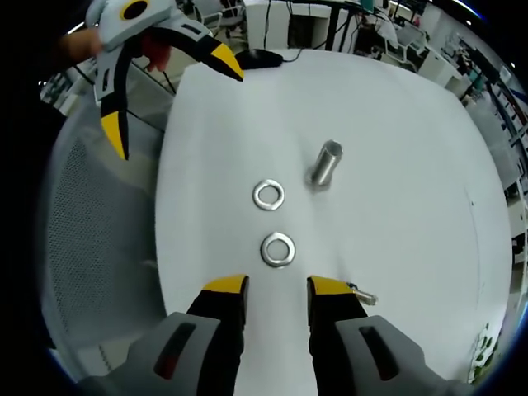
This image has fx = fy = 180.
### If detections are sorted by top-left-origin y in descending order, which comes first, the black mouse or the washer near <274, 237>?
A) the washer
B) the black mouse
A

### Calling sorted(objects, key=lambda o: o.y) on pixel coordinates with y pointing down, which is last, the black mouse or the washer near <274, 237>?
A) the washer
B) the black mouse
A

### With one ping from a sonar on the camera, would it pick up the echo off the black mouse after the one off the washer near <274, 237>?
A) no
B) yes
B

